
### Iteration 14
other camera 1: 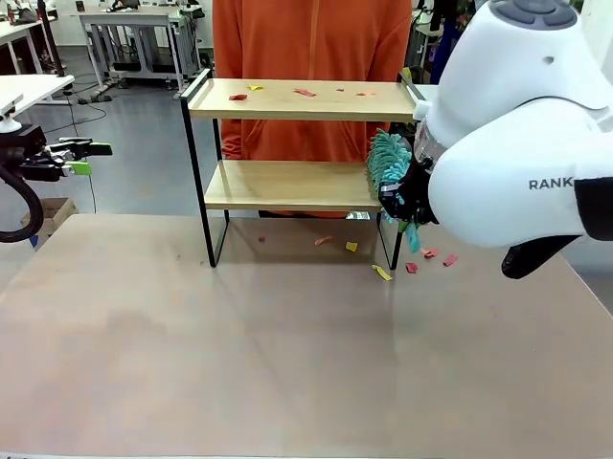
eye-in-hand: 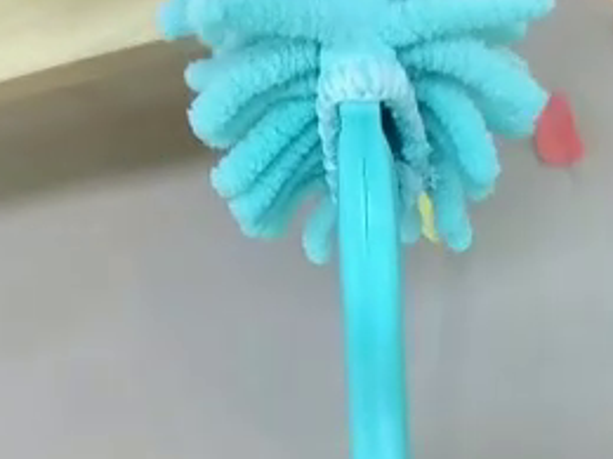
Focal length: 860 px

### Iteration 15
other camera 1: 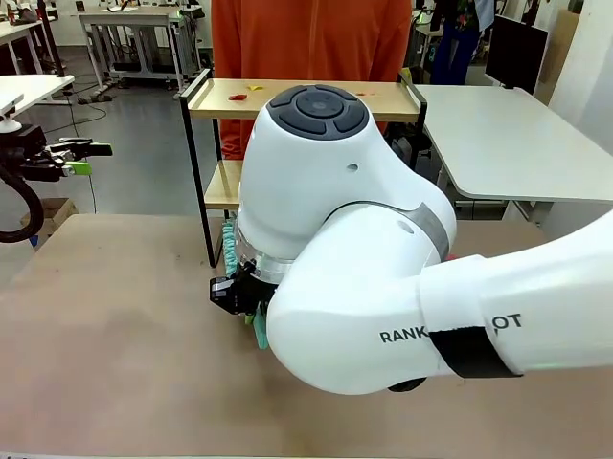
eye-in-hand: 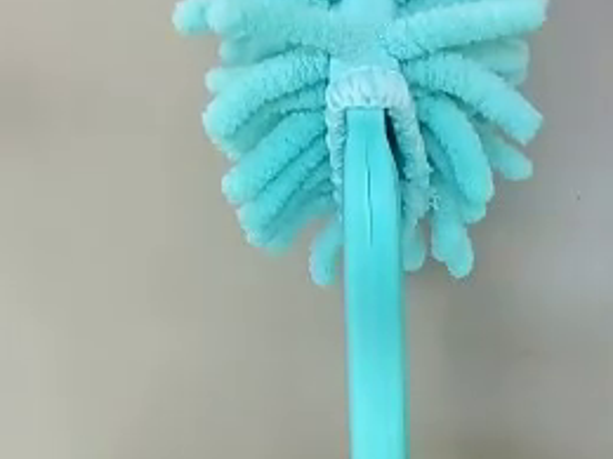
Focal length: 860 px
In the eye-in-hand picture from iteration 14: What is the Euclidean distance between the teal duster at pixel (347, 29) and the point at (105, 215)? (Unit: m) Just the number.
0.297
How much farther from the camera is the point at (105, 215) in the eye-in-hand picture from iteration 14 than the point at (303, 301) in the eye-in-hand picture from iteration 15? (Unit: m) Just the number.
0.111
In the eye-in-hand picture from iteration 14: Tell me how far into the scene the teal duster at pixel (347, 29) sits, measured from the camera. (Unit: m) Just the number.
0.137
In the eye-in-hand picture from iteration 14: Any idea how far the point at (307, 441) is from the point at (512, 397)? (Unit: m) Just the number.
0.090
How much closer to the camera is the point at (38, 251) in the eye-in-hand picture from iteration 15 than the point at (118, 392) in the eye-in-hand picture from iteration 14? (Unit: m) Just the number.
0.052
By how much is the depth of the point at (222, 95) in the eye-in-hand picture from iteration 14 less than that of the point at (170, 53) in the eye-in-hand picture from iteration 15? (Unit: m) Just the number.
0.183
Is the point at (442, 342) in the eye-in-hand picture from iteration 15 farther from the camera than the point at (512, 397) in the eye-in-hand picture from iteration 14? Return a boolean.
False
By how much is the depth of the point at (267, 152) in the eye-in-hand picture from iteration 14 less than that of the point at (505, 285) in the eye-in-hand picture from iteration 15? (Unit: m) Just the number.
0.134
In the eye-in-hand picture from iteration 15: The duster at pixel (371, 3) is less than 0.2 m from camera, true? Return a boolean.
True
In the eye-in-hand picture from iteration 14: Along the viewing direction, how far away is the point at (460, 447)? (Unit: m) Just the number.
0.347
